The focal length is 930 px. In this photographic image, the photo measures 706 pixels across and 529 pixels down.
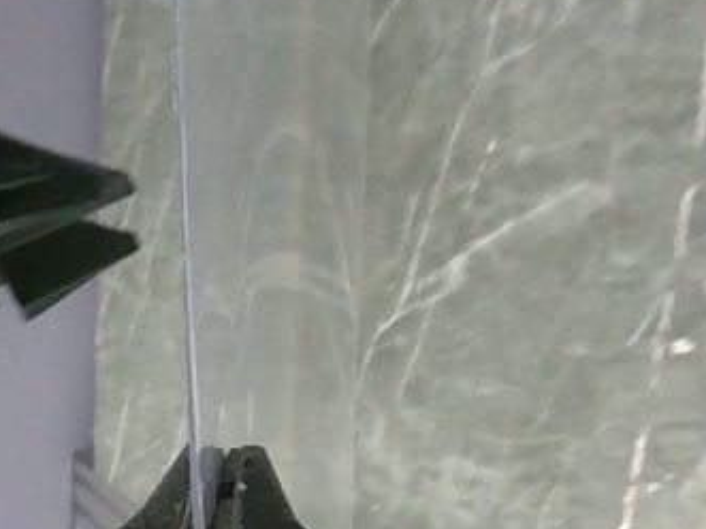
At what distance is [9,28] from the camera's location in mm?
702

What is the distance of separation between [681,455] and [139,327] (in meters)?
0.451

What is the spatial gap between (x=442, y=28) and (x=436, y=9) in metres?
0.011

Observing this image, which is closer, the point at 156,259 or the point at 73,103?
the point at 156,259

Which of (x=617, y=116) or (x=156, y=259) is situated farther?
(x=156, y=259)

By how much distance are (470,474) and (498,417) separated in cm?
3.6

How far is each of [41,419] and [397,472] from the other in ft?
1.322

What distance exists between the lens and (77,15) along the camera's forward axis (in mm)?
734

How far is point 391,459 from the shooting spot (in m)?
0.506

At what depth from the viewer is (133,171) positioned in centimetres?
70.8

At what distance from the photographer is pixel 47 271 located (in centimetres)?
50.2

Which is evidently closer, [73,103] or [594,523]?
[594,523]

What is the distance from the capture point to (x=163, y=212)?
0.678 meters

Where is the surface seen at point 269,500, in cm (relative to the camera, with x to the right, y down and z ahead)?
(-1.0, 2.8, 11.0)

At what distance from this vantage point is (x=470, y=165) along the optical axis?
456 millimetres

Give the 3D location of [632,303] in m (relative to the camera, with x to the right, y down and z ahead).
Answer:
(0.114, 0.017, 0.394)

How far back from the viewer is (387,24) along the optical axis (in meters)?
0.493

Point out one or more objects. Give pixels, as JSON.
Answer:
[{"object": "thin clear pane", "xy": [261, 154]}]
